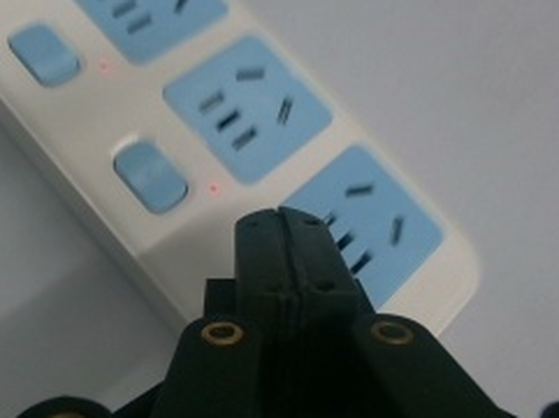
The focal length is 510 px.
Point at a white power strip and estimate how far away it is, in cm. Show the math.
Location: (177, 124)
Opposite edges: (84, 217), (274, 39)
Size in pixels = sqrt((274 - 84)^2 + (217 - 39)^2) = 260 px
Actual size ≈ 7.1 cm
Depth = focal length * actual size / size in pixels = 510 * 7.1 / 260 = 13.9 cm
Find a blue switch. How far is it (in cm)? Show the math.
Location: (149, 175)
Opposite edges: (126, 150), (175, 203)
Size in pixels = sqrt((175 - 126)^2 + (203 - 150)^2) = 72 px
Actual size ≈ 1.8 cm
Depth = focal length * actual size / size in pixels = 510 * 1.8 / 72 = 12.8 cm
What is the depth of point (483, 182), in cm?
17.4
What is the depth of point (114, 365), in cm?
13.2
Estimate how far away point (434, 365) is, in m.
0.065
